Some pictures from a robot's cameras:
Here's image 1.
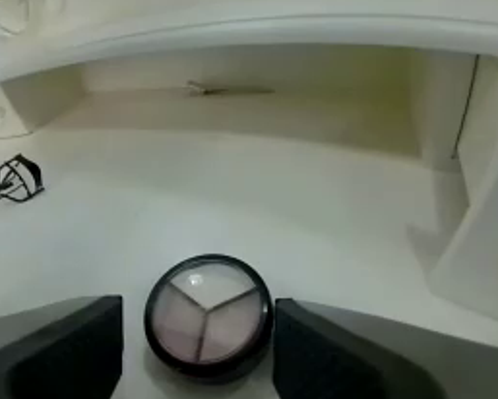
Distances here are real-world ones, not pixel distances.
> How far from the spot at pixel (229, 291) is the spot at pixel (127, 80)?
Approximately 11.8 inches.
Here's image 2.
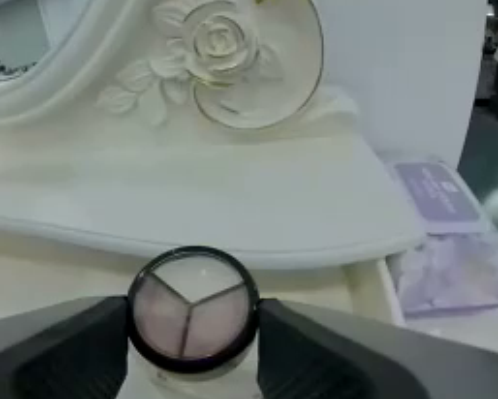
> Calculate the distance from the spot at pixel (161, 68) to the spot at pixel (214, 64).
Roughly 2.1 inches.
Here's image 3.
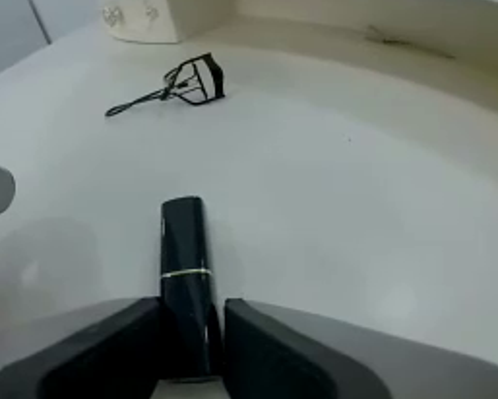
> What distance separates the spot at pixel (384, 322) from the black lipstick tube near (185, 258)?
About 3.3 inches apart.
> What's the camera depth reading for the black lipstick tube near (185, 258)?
That's 4.8 inches.
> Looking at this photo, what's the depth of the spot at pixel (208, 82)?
Roughly 8.9 inches from the viewpoint.
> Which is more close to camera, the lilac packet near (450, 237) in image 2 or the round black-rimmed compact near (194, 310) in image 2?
The round black-rimmed compact is in front.
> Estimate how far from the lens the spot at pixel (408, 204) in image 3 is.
Estimated at 5.6 inches.
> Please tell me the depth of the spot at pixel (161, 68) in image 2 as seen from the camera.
8.9 inches, roughly.
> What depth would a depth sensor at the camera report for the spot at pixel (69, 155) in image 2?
About 11.0 inches.
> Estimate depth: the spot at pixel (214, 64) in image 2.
Somewhere near 8.2 inches.
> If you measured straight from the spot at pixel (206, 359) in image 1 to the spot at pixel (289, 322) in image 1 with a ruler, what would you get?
They're about 1.7 inches apart.
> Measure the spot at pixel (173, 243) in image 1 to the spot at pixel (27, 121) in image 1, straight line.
10.6 inches or so.
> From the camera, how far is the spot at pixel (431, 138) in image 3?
Estimated at 6.7 inches.
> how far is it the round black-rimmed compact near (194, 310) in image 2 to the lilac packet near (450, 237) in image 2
~7.5 inches
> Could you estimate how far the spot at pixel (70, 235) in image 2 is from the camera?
I'd estimate 7.4 inches.
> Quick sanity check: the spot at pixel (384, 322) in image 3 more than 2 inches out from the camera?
Yes.
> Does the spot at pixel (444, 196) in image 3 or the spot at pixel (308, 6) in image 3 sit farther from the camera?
Probably the spot at pixel (308, 6) in image 3.
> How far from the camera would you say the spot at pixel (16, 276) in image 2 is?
Roughly 10.2 inches from the viewpoint.
